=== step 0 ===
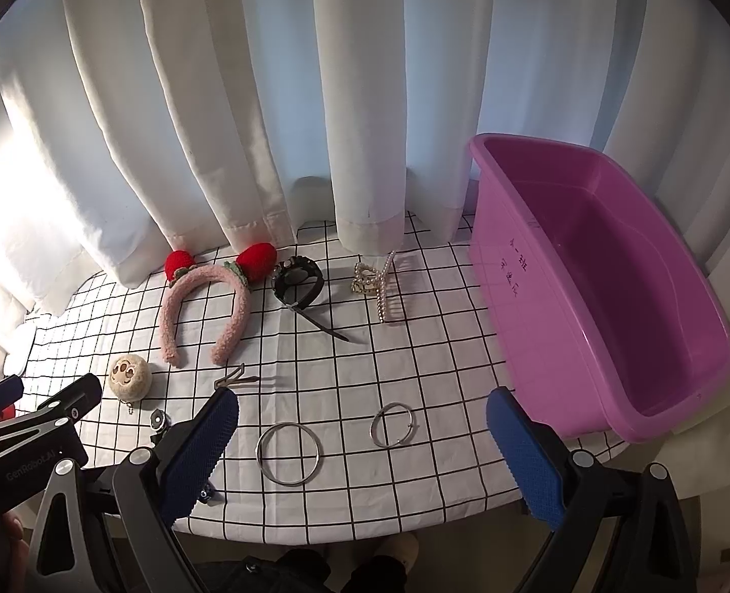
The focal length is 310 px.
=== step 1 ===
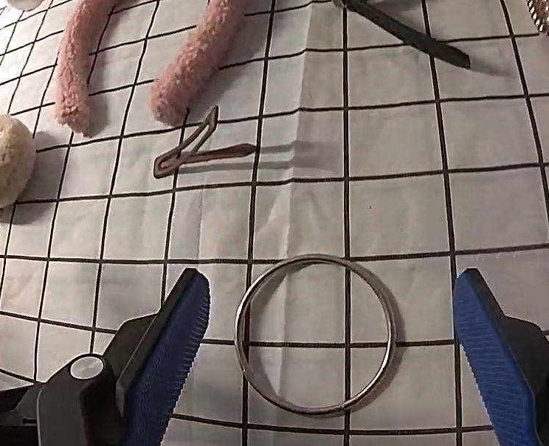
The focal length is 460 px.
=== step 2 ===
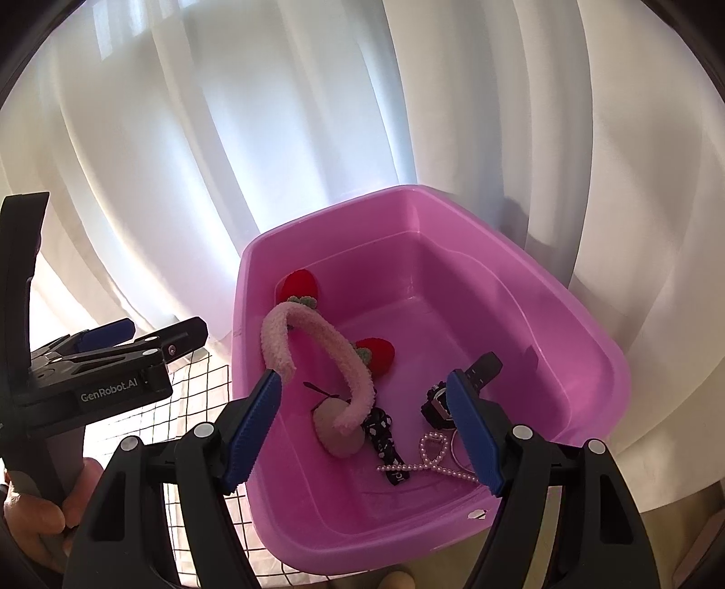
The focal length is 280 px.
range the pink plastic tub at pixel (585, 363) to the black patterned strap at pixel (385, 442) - 22.8 cm
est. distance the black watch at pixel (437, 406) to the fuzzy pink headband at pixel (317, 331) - 16.6 cm
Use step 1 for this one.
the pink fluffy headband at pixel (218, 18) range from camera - 24.4 cm
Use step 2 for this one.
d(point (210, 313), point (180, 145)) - 24.8 cm
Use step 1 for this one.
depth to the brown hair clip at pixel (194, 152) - 22.8 cm
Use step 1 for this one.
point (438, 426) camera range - 16.7 cm
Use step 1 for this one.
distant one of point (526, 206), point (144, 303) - Point (144, 303)
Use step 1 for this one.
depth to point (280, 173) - 22.5 cm
